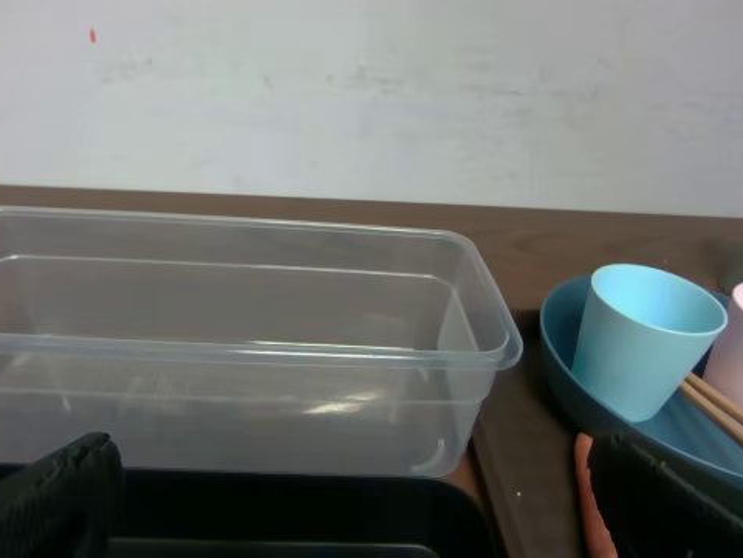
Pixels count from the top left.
1. How far from the tips of my gripper is the dark blue plate at (x=681, y=431)? In inches, please.
Roughly 12.6 inches
